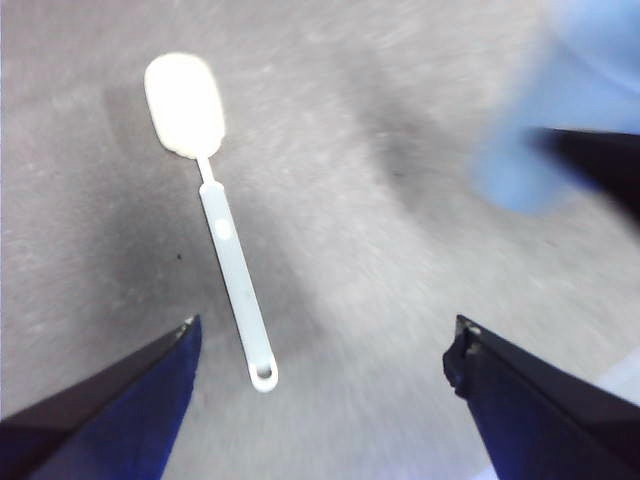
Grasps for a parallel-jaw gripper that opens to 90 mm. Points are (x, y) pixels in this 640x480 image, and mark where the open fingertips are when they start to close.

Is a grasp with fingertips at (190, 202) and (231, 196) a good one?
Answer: Yes

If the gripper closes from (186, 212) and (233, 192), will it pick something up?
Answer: Yes

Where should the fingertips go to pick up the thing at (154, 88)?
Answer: [[173, 192], [244, 186]]

